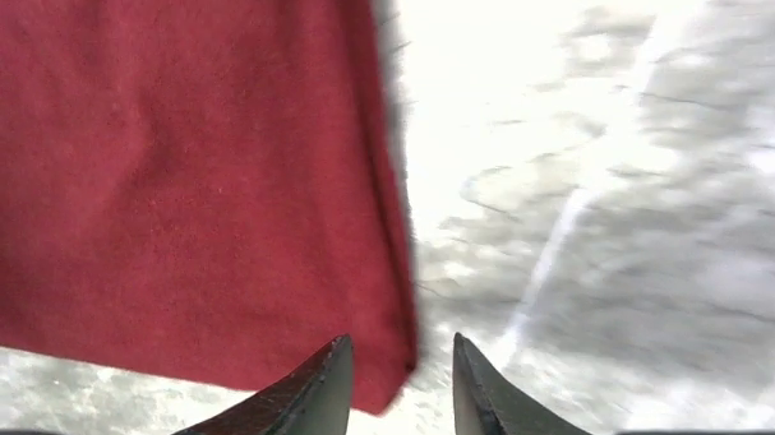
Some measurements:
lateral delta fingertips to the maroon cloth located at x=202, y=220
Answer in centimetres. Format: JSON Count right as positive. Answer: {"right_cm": -6.8}
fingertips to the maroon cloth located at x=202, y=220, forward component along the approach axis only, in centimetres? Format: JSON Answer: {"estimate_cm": 4.4}
